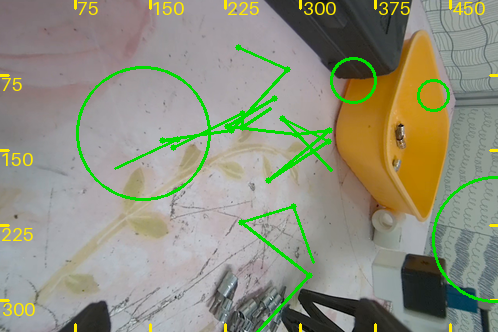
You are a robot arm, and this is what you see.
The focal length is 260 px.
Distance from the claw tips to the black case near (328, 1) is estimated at 203 millimeters.
